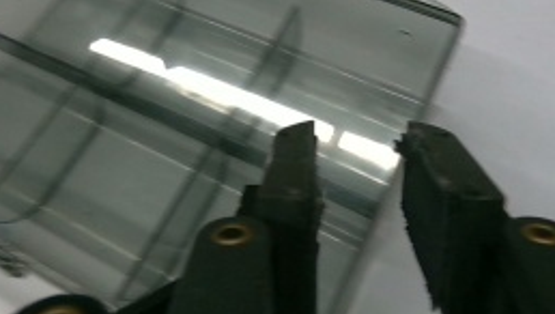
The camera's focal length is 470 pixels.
Need the closer of the spot at pixel (506, 48) and the spot at pixel (478, 218) to the camera. Tell me briefly. The spot at pixel (478, 218), by the look of it.
camera to the spot at pixel (463, 80) distance pls
Measure in mm. Tell me briefly. 188 millimetres or so.
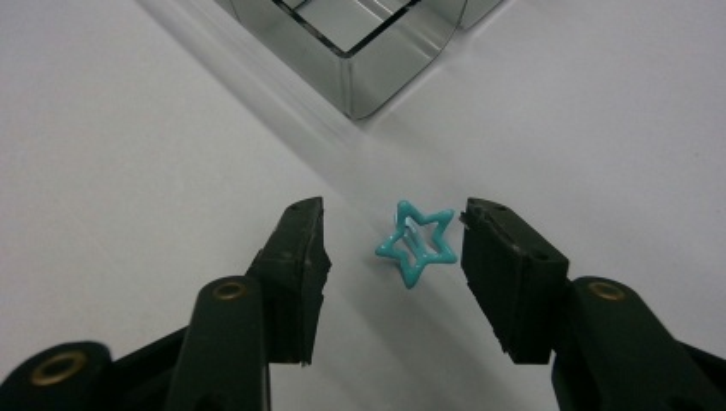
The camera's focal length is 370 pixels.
camera to the spot at pixel (62, 86) distance pls
Measure in mm. Tell me briefly. 151 millimetres or so.
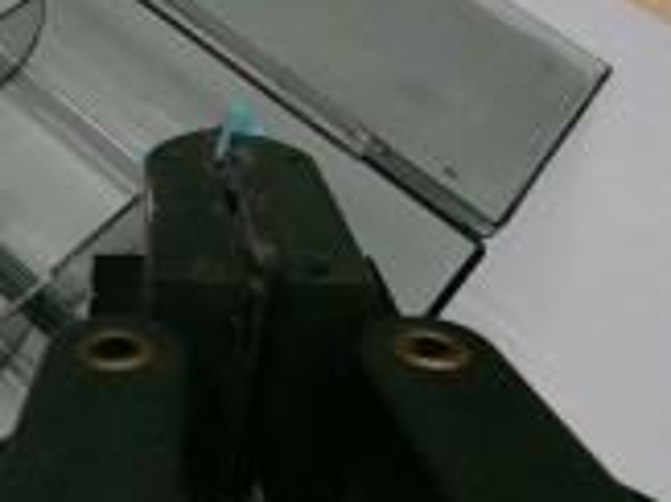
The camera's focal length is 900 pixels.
camera to the spot at pixel (191, 323) distance pls
Measure in mm. Tell me briefly. 78 millimetres or so.
